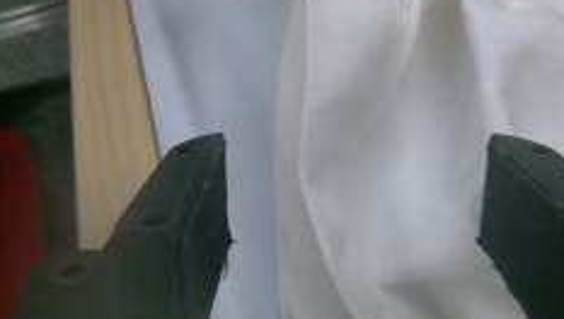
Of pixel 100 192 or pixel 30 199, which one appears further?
pixel 30 199

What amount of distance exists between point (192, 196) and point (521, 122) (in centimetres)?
9.2

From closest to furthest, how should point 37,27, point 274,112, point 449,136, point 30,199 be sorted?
point 449,136 < point 274,112 < point 30,199 < point 37,27

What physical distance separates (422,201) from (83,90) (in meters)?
0.156

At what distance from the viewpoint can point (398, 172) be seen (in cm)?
15.0

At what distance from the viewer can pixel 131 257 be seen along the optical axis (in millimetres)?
70

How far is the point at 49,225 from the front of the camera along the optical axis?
0.279 m

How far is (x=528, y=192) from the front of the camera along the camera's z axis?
81mm

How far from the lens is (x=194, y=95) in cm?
20.6

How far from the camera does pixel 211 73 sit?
0.211 meters

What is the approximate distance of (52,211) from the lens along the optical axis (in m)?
0.286

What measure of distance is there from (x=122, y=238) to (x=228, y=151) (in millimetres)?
120

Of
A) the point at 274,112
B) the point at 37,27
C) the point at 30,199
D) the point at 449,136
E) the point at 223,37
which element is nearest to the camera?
the point at 449,136

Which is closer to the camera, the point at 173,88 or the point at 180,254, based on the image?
the point at 180,254

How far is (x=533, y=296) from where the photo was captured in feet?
0.257

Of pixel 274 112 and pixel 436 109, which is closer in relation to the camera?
pixel 436 109

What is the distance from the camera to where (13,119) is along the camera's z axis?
370mm

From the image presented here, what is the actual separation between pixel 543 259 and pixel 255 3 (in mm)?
182

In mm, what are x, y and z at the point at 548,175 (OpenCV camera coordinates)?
(43, 3, 82)

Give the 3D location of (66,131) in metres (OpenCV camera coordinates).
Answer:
(-0.129, -0.017, 0.322)

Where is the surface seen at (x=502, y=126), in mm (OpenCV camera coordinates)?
(56, -8, 130)

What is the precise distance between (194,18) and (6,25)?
1192 millimetres

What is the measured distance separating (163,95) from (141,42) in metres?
0.034
